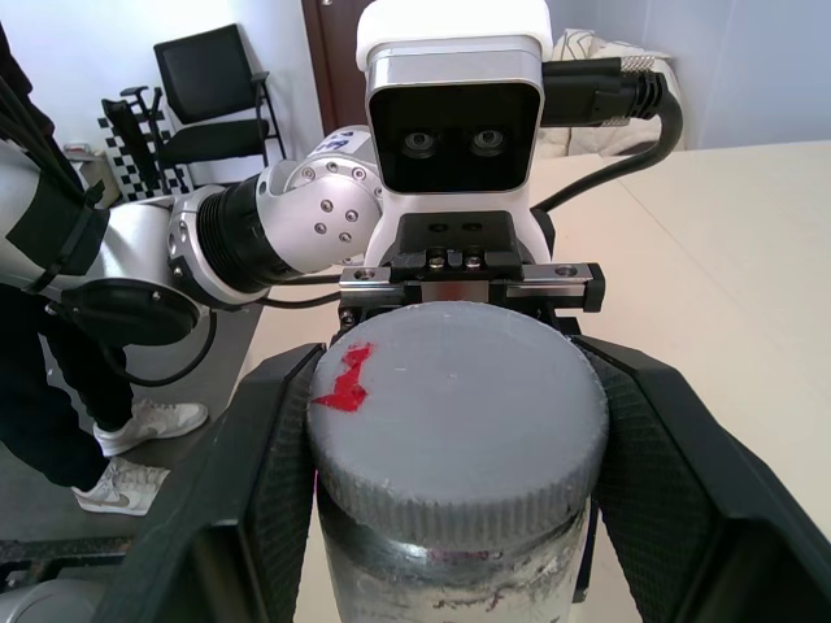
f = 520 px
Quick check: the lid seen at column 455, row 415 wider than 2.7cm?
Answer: yes
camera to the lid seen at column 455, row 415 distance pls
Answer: about 2.9in
